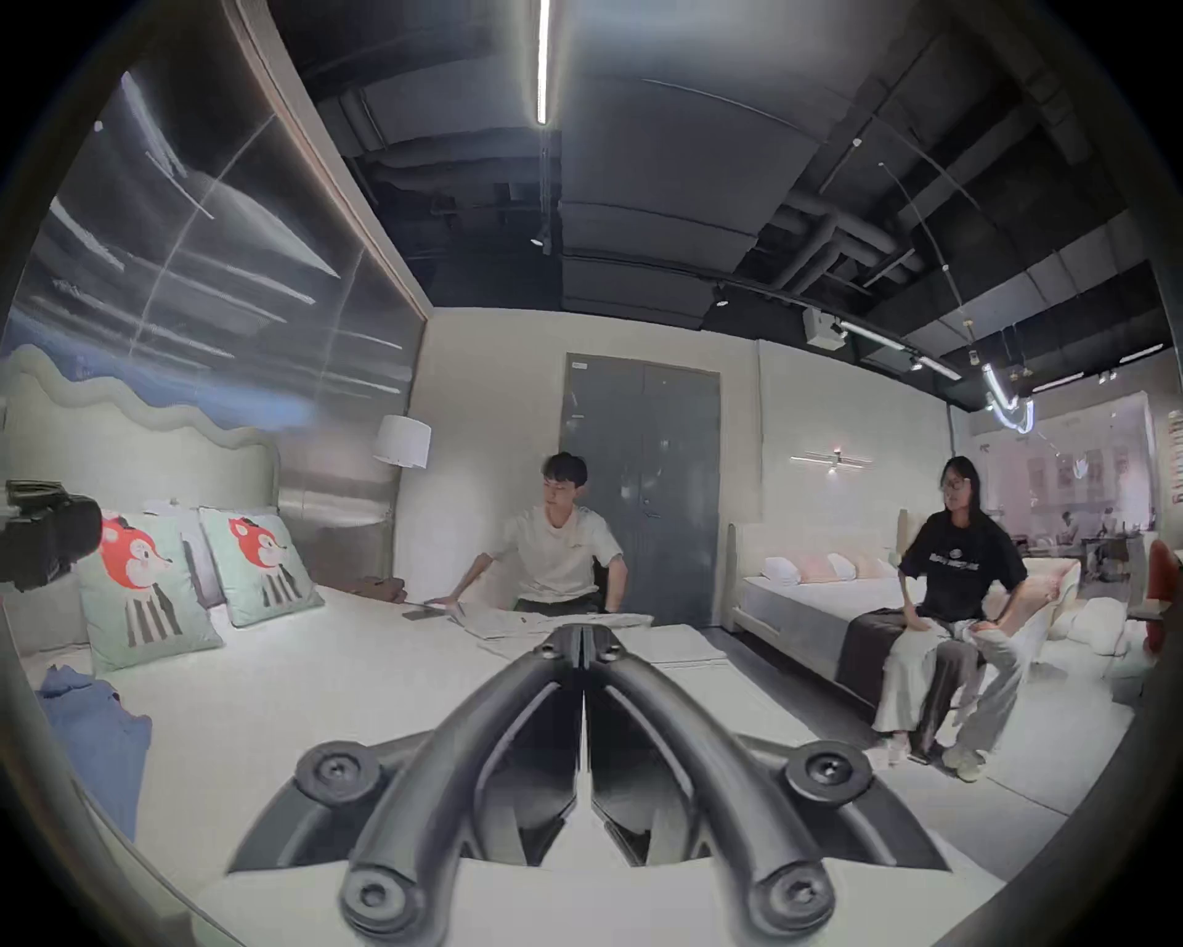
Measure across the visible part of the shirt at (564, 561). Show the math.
True span ≈ 49.8 cm
Edges: (527, 511), (588, 594)
Apparent span = √((588 - 527)² + (594 - 511)²) = 103 px
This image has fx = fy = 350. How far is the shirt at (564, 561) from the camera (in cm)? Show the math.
Distance from the camera = focal length · true span / apparent span = 350 · 49.8 / 103 = 169.2 cm
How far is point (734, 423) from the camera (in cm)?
305.7
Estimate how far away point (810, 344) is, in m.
3.258
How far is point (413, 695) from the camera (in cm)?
61.2
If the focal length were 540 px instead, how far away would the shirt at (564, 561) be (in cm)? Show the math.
Distance from the camera = focal length · true span / apparent span = 540 · 49.8 / 103 = 261.1 cm
